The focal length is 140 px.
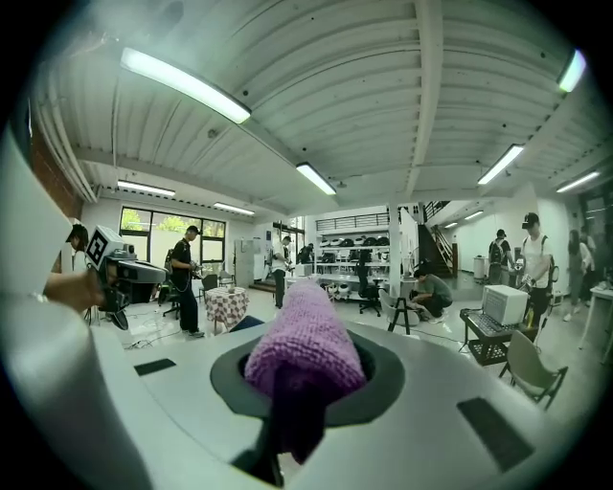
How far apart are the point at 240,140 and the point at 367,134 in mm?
1879

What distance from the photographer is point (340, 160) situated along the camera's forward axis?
2406 mm

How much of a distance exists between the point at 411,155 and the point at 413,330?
10.202 ft

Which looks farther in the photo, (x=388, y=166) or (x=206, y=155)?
(x=388, y=166)

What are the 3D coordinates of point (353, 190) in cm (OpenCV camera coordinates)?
(125.1, -157.5, 374.6)

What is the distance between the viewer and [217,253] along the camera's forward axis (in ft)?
16.932

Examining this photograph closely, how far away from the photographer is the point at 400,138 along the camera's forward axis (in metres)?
1.670

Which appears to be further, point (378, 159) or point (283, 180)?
point (283, 180)

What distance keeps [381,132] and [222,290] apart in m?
3.513

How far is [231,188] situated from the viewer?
10.863 ft

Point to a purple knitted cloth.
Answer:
(305, 340)

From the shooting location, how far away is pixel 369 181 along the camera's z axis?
3151 mm

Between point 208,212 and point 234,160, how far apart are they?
327.9 cm

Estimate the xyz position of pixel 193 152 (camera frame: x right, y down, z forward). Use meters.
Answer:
(-1.934, -1.613, 1.801)

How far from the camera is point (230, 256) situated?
5.350 m

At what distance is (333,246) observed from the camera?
4.046 metres

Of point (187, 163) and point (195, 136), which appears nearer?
point (195, 136)

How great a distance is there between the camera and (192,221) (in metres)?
4.288
